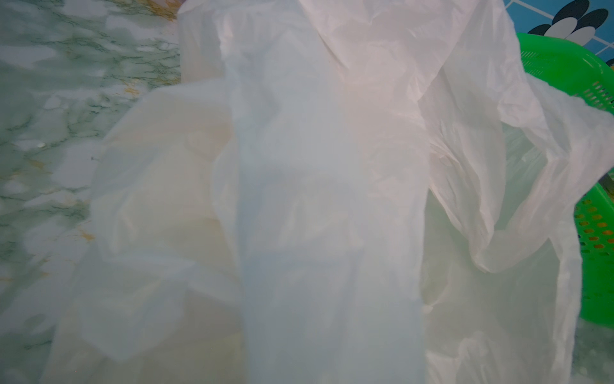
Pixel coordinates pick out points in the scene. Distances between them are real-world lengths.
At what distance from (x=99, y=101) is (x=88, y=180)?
0.268 feet

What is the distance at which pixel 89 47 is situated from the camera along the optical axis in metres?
0.23

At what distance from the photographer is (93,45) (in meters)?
0.23

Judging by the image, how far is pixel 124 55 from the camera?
0.782 ft

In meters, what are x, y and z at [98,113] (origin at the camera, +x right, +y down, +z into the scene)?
(-0.211, -0.060, 0.206)

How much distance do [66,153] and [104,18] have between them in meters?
0.17

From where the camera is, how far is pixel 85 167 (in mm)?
186

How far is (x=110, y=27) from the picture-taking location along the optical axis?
24.8cm

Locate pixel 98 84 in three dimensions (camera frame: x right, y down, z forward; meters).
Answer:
(-0.223, -0.090, 0.217)

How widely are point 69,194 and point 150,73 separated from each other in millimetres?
138

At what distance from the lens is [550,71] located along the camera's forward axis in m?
0.37

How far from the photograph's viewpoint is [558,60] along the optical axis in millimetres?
355

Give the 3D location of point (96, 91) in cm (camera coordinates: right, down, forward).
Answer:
(-22.1, -8.3, 21.4)

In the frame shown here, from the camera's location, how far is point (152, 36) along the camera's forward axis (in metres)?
0.26

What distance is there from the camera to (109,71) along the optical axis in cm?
22.6
